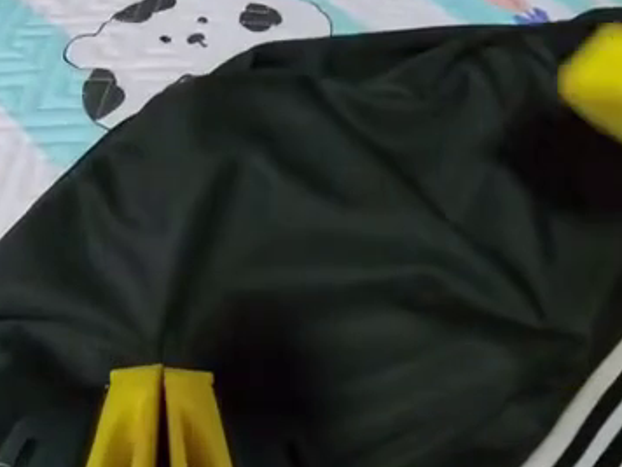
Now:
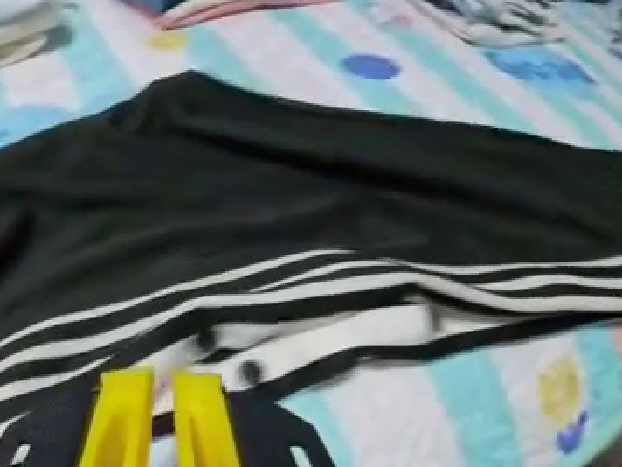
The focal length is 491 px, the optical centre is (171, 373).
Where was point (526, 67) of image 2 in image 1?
out of view
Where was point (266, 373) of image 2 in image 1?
out of view
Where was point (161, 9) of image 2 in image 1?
out of view
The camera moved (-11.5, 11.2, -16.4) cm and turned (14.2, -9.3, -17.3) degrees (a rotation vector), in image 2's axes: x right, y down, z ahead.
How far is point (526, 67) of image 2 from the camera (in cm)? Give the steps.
Match in image 1: out of view, so can't triangulate
Estimated depth: about 58.5 cm
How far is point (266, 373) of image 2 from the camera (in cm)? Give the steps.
Match in image 1: out of view, so can't triangulate
Estimated depth: about 32.1 cm
